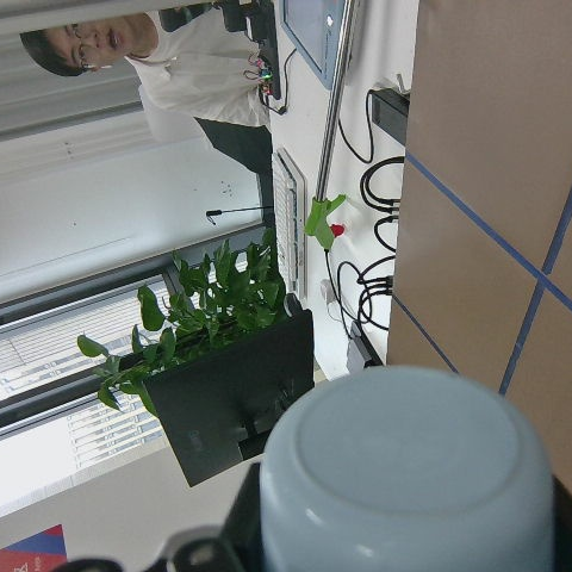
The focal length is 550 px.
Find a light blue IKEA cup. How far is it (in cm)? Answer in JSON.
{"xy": [396, 470], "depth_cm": 10.8}
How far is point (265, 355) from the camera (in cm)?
103.3
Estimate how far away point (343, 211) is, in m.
1.083
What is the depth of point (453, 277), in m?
0.654
